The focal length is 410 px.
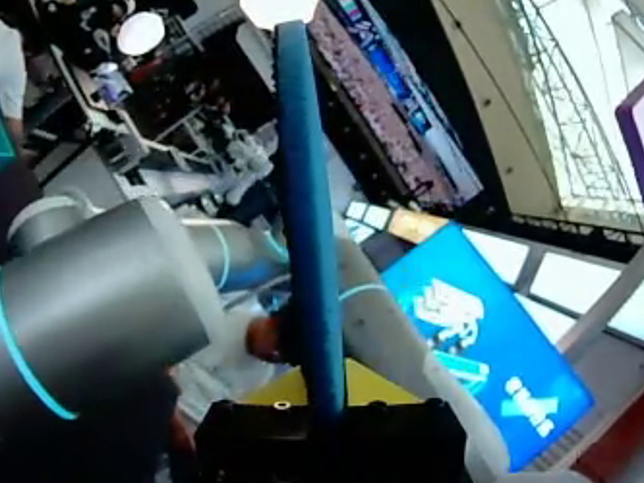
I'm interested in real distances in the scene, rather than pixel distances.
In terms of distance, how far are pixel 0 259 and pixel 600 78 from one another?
574.7 centimetres

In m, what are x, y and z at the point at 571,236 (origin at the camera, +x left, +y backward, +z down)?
(-3.257, -4.659, 0.000)

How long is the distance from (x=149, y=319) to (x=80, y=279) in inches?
1.54

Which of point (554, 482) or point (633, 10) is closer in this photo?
point (554, 482)

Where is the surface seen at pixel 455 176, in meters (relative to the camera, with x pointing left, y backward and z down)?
(-2.210, -6.474, -1.052)

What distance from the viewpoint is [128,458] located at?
0.632 metres

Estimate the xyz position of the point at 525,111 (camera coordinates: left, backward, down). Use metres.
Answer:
(-2.962, -5.223, -1.859)

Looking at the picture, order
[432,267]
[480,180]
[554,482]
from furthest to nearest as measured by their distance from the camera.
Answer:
[480,180], [432,267], [554,482]

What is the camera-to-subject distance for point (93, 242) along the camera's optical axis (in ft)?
0.593

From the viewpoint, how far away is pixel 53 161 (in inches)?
83.43

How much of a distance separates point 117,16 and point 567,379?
441.2 centimetres

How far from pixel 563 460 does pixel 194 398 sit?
196.0 centimetres

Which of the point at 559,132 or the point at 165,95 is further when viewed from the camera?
the point at 165,95

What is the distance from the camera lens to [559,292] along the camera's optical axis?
3090 mm

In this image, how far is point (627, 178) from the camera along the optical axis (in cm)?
404.0

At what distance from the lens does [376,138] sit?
6.344 m

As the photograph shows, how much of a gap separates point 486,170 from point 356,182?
221.0 cm

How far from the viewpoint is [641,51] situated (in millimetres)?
3229

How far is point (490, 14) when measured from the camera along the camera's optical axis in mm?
4737

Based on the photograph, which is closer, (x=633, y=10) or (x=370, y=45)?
(x=633, y=10)

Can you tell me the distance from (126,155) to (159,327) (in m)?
2.555

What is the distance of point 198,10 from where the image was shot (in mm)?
5419

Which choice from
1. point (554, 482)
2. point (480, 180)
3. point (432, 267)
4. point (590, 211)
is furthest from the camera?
point (480, 180)
